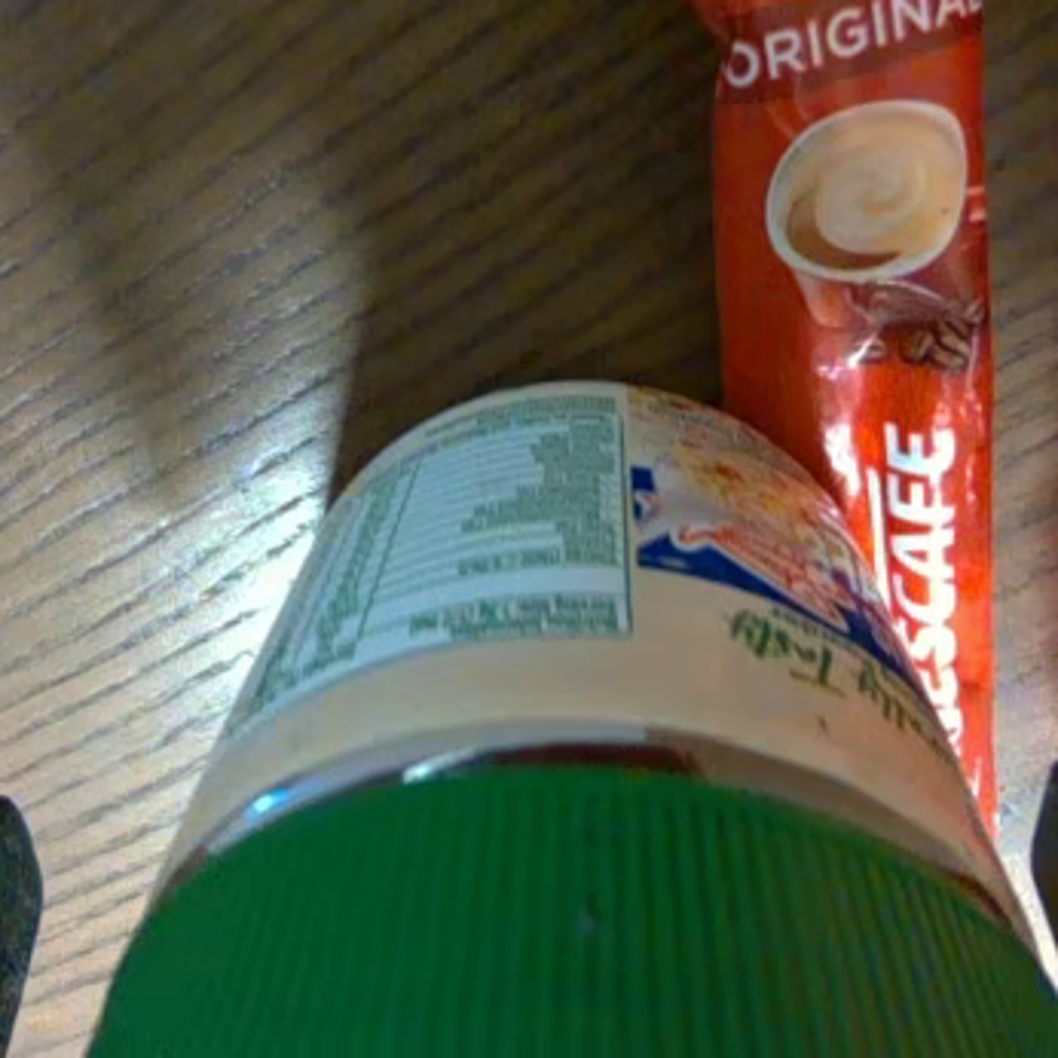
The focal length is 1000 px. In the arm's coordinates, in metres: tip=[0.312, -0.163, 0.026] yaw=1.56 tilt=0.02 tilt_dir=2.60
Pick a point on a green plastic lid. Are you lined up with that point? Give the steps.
Green plastic lid: pixel (558, 909)
Spot straight below the gripper: (509, 651)
Offset right in the picture ≈ 0.003 m
Offset up in the picture ≈ 0.029 m (measured parallel to the ground, though from here the point appears below the landing spot)
Picture right, in the arm's axes = (cos(yaw), sin(yaw)) = (cos(1.56), sin(1.56)) = (0.011, 1.000)
Picture up, in the arm's axes = (-sin(yaw), cos(yaw)) = (-1.000, 0.011)
Move = offset right × picture right + offset up × picture up = 0.003 × (0.011, 1.000) + 0.029 × (-1.000, 0.011) = (-0.029, 0.003) m
Target = tip + move = (0.312, -0.163) + (-0.029, 0.003) = (0.283, -0.160) m
Distance to move = √((-0.029)² + 0.003²) = 0.029 m
Lined up (within 0.02 m)? 0.029 ≥ 0.02, so no
